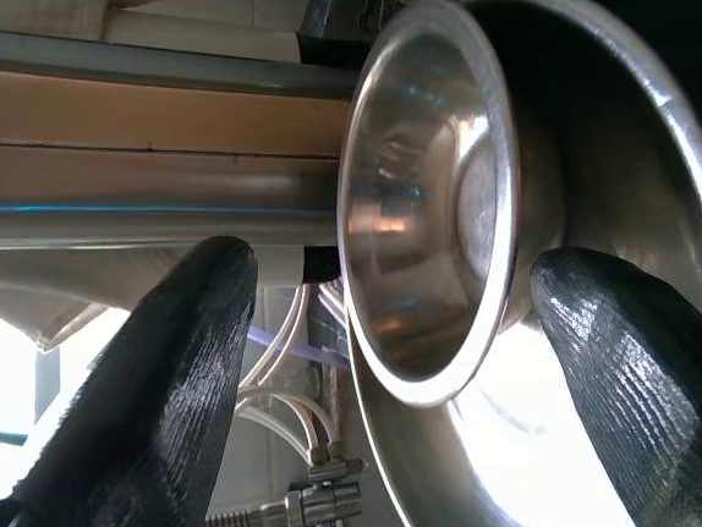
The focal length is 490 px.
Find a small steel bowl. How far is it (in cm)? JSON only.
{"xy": [431, 191], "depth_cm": 16.7}
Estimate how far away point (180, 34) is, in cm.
36.2
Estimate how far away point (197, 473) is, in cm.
6.6
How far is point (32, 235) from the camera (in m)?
0.241
